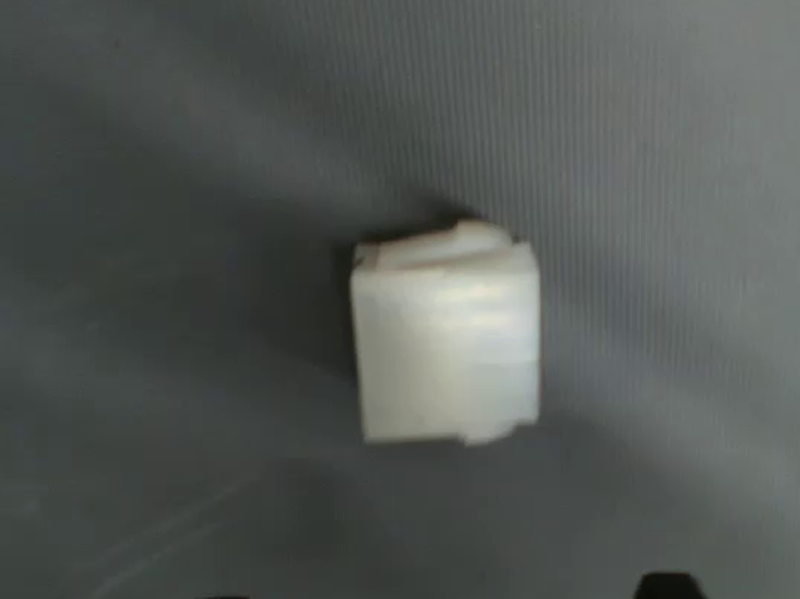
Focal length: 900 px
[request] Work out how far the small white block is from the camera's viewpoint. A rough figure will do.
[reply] About 12cm.
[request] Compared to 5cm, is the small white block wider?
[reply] No.
